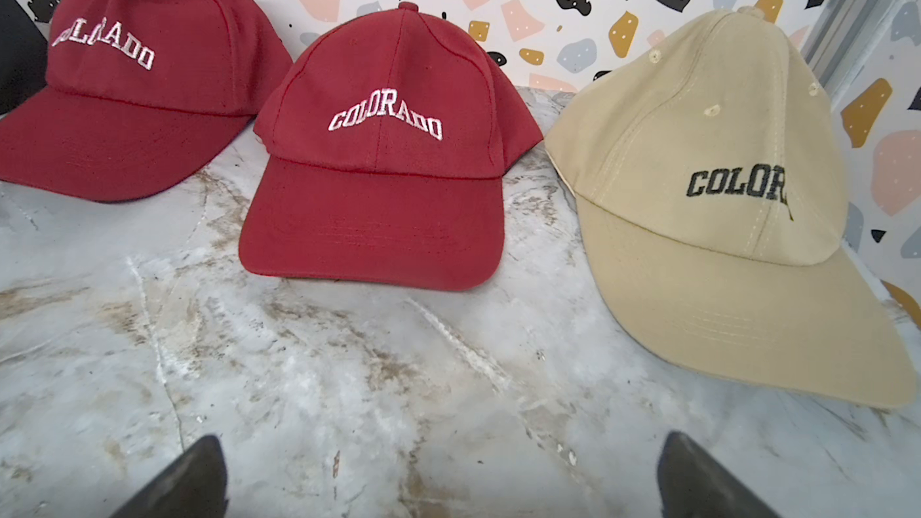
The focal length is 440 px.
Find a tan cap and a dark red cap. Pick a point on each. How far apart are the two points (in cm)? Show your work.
Tan cap: at (725, 275), depth ≈ 24.7 cm
Dark red cap: at (394, 124), depth ≈ 28.1 cm
Gap in the image plane ≈ 20.9 cm
Depth gap = 28.1 - 24.7 = 3.4 cm
Total distance = √(gap in the image plane² + depth gap²) = √(20.9² + 3.4²) = 21.2 cm
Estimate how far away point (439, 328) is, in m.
0.229
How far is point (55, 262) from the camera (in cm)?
24.1
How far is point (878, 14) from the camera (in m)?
0.373
